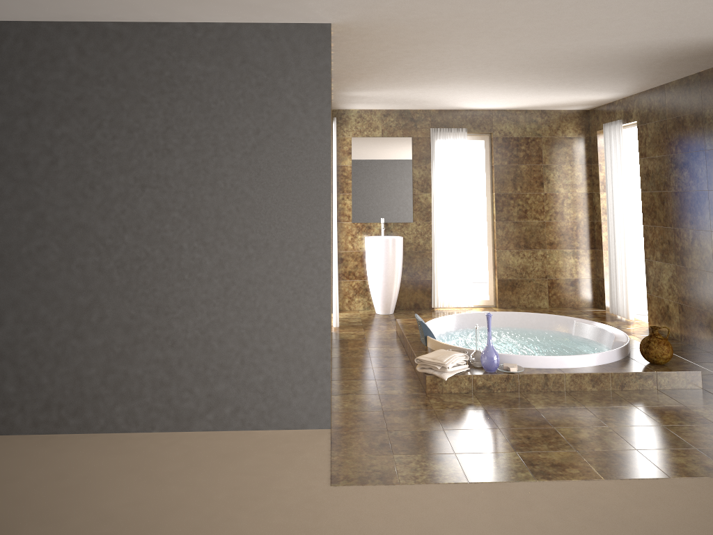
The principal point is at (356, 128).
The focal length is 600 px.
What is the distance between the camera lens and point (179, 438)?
3.48 meters

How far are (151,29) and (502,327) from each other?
4.41m

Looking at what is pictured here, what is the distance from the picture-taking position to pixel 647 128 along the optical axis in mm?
6360

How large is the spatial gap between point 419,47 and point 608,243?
4151 millimetres

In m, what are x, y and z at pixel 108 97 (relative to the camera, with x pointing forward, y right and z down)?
(3.78, -1.56, -0.20)

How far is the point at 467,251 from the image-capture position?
295 inches

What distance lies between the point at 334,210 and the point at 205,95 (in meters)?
2.99

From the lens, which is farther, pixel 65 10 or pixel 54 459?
pixel 65 10

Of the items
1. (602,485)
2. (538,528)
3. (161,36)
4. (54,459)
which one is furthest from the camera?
(161,36)

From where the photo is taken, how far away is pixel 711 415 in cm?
380

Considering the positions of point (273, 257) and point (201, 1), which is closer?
point (201, 1)

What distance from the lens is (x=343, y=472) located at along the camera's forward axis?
3034 millimetres

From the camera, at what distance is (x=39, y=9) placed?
11.8 ft

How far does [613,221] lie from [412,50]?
392 centimetres

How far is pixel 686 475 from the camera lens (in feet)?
9.80

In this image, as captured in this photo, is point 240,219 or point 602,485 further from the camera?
point 240,219

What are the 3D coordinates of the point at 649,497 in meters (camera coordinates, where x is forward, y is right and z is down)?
(2.77, 1.35, 1.70)

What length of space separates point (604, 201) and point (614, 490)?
5073 mm

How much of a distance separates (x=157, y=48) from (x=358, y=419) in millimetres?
2655

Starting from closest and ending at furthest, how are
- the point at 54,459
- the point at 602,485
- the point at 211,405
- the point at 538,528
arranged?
the point at 538,528
the point at 602,485
the point at 54,459
the point at 211,405

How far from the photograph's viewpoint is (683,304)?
5717 mm

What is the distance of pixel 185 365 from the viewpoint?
3620 mm

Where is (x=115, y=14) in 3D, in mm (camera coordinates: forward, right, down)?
(3686, -1473, -702)
